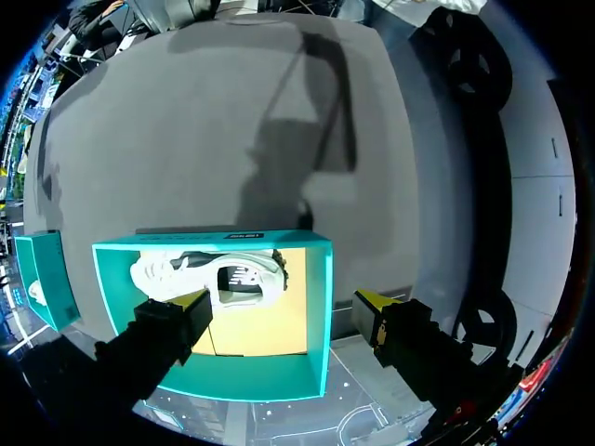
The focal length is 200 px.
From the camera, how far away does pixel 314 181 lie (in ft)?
1.189

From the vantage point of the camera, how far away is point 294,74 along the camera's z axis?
1.116 feet

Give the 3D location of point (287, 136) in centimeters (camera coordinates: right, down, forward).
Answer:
(-0.6, -16.4, 35.1)

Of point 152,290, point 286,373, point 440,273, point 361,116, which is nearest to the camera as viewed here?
point 152,290

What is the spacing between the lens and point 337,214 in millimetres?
371

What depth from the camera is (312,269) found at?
0.313 metres

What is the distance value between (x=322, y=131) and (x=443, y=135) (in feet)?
1.263

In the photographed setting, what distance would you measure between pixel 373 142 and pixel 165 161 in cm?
43.3

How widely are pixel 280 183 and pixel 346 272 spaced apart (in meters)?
0.220

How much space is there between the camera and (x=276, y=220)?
0.360m

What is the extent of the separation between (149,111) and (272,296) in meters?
0.472

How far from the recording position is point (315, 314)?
294mm

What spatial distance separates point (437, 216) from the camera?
40.4 cm

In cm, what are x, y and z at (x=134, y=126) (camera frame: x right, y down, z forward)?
(-36.5, -22.3, 30.8)

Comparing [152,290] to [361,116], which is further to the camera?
[361,116]

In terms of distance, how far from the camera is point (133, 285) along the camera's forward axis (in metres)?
0.292

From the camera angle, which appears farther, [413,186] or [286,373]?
[413,186]

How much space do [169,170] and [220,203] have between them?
13.3cm

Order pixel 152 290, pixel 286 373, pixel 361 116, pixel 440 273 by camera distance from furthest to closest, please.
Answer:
pixel 440 273 > pixel 361 116 > pixel 286 373 > pixel 152 290

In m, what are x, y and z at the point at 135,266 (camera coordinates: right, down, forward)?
(-0.290, 0.082, 0.276)

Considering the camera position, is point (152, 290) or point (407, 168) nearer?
point (152, 290)

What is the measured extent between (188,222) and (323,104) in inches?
14.22

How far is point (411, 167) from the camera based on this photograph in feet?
1.267
